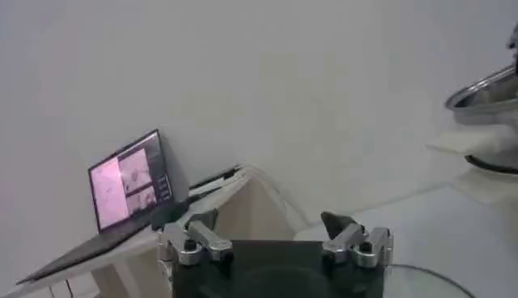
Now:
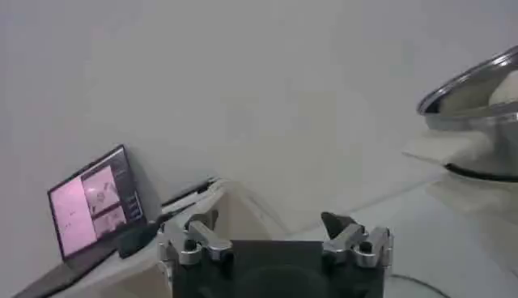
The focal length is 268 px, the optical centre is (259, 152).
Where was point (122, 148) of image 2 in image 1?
[156, 132]
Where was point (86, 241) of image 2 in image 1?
[119, 217]
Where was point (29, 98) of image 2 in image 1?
[77, 83]
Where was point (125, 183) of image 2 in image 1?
[157, 165]
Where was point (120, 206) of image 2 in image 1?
[151, 186]
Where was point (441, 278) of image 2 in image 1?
[459, 273]
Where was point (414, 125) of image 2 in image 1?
[444, 123]
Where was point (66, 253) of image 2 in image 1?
[102, 226]
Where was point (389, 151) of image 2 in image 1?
[416, 148]
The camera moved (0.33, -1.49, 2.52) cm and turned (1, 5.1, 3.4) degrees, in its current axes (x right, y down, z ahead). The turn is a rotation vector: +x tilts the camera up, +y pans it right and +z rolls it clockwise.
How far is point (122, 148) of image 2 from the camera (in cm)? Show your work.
Match in image 1: (156, 132)
Lens distortion: small
Without the rotation = (156, 132) rotated by (-1, -5.1, -3.4) degrees = (127, 143)
Disparity in x = 127 - 122 = 5 px, too small to triangulate
Depth by eye ≈ 81.6 cm
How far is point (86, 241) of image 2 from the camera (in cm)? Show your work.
Match in image 1: (119, 217)
Lens distortion: small
Without the rotation = (119, 217) rotated by (-1, -5.1, -3.4) degrees = (91, 235)
Disparity in y = 235 - 241 = -6 px, too small to triangulate
Depth by eye ≈ 83.1 cm
